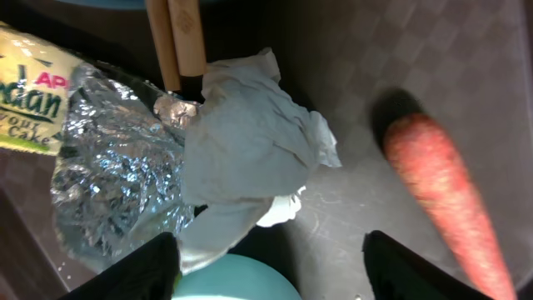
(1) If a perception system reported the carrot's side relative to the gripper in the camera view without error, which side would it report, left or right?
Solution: right
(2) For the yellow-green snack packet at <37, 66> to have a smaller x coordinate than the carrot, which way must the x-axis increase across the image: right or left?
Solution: right
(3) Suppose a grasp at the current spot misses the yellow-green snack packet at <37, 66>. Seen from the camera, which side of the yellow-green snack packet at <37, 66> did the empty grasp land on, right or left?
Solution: right
